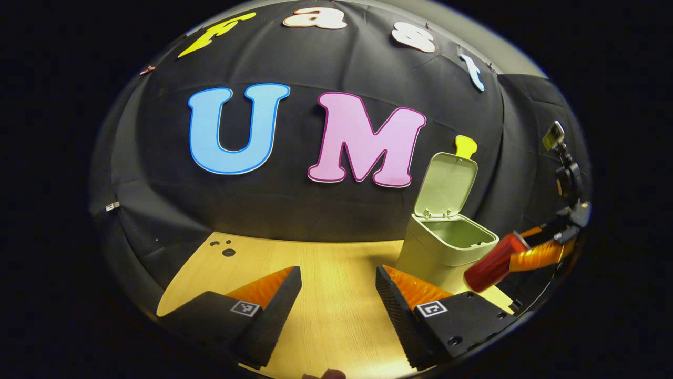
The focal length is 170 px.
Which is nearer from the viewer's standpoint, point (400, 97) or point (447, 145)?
point (400, 97)

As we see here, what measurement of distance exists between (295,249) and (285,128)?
499mm

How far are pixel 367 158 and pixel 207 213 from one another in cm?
63.3

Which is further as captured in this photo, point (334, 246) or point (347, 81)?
point (334, 246)

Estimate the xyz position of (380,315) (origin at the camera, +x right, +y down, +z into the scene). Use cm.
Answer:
(11.9, 37.9, 32.8)

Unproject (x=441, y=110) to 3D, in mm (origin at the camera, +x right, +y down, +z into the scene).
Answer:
(405, -355, 482)

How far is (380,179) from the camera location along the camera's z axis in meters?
0.55

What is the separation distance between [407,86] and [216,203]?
80.7 centimetres

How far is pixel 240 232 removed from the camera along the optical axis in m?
0.58

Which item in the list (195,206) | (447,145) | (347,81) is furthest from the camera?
(447,145)

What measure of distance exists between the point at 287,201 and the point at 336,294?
1.206ft

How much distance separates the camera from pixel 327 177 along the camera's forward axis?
51.5 centimetres

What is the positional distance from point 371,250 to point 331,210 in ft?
0.91

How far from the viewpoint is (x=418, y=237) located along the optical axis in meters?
0.36

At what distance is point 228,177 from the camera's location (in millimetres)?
445

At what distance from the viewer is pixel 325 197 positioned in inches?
21.97

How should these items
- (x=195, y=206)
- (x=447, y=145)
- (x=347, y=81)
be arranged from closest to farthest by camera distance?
(x=347, y=81) → (x=195, y=206) → (x=447, y=145)

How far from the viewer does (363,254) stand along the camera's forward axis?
63.8 cm

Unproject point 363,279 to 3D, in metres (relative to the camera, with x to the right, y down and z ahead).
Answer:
(0.090, 0.329, 0.488)

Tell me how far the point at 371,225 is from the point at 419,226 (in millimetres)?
314

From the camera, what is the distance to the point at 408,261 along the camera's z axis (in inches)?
15.49

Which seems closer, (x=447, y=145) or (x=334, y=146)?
(x=334, y=146)

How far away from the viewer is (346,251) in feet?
2.12
